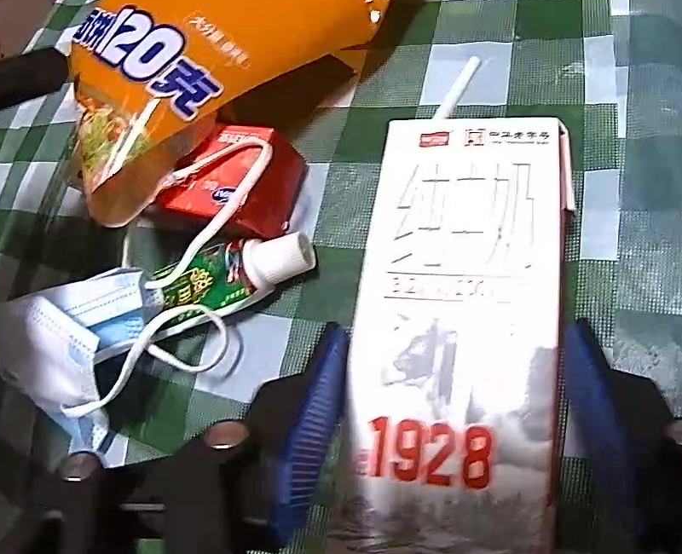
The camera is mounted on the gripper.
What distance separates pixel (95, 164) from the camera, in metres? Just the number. 0.16
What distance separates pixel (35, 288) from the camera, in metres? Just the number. 0.23
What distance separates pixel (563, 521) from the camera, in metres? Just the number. 0.12
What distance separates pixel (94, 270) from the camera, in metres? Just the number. 0.22
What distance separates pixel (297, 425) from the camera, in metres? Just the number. 0.09
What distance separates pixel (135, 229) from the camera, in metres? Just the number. 0.21
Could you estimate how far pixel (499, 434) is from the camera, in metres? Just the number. 0.10
